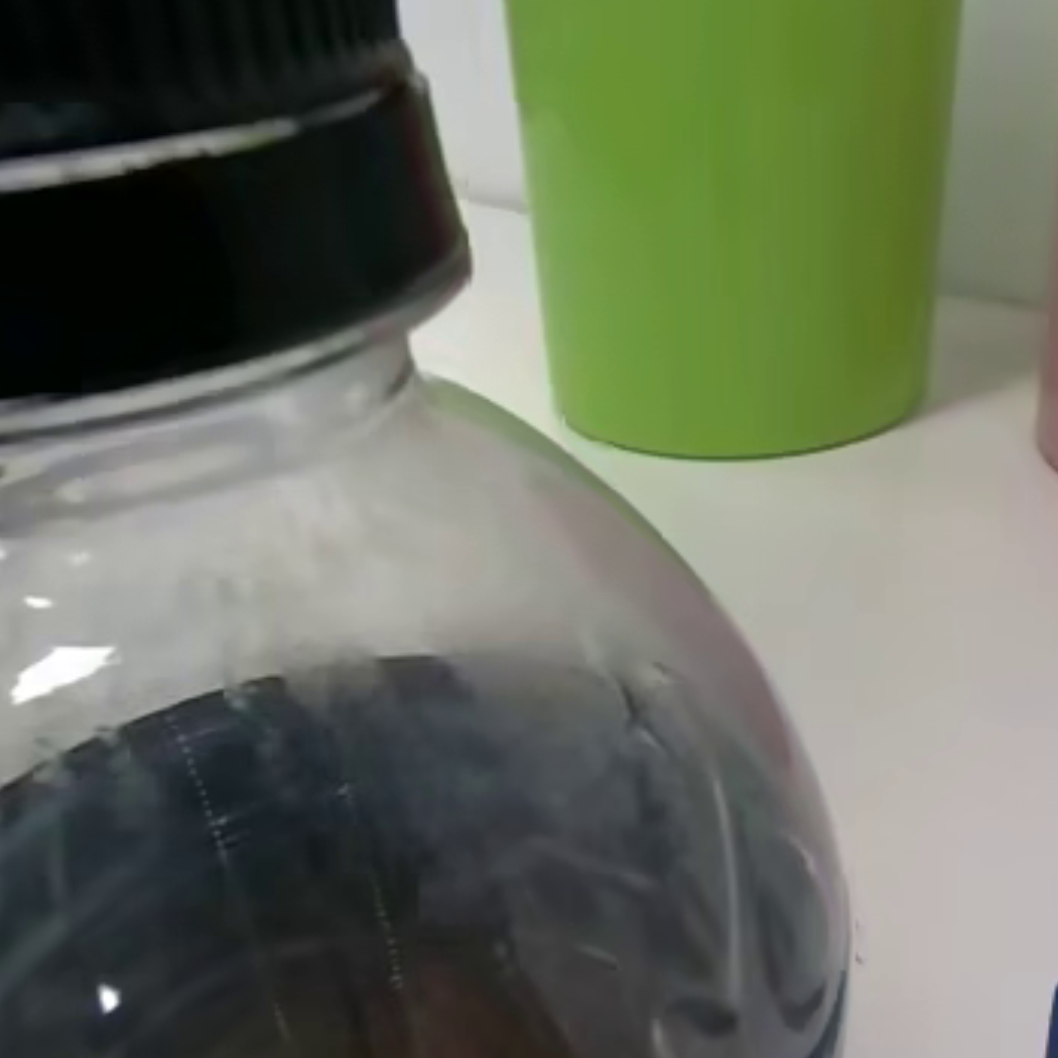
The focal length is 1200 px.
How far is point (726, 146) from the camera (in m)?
0.362
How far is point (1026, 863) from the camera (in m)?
0.245
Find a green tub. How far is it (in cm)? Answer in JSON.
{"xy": [739, 61], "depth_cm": 34.8}
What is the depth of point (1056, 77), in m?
0.484
